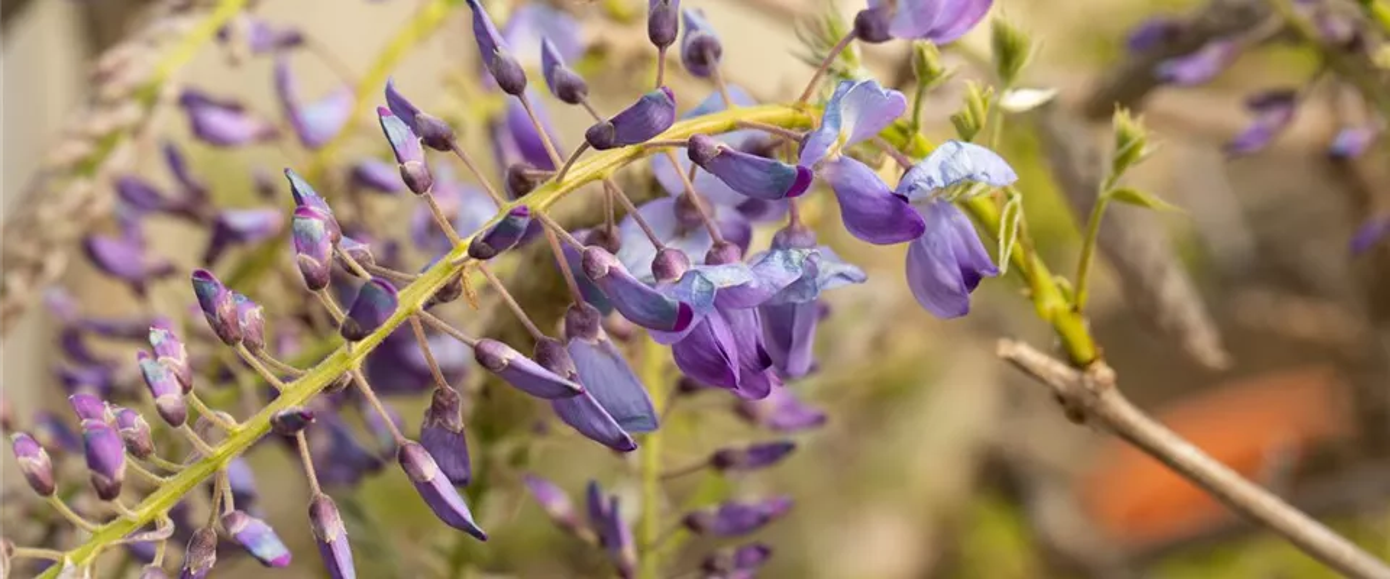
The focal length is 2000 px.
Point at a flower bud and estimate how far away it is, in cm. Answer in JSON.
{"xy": [749, 170], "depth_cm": 25.0}
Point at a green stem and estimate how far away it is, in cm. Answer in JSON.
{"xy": [1089, 249], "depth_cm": 29.8}
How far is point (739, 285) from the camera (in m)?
0.253
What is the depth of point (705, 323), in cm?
25.5
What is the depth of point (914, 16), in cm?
26.8
